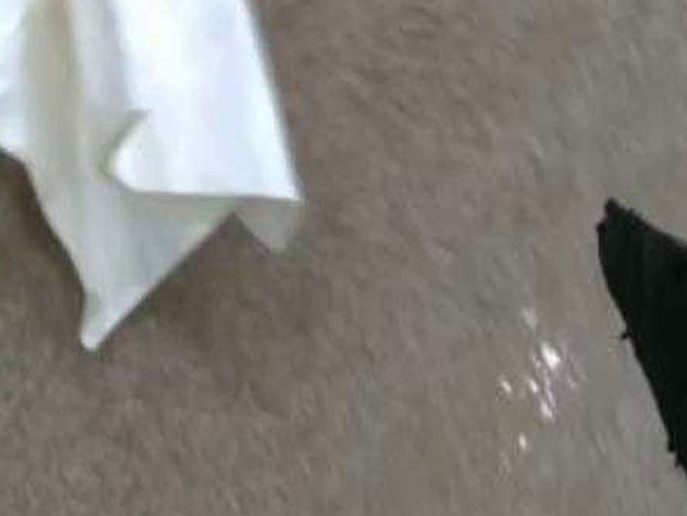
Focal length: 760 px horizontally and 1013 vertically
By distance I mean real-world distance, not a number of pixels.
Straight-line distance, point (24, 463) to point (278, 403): 8 centimeters.
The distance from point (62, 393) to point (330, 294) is 9 centimeters.
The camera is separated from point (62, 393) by 21 centimeters.
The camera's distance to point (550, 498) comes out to 30 centimeters.
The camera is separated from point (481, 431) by 29 centimeters.
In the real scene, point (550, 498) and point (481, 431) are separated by 4 centimeters, point to point.
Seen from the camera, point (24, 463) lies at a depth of 21 centimeters.
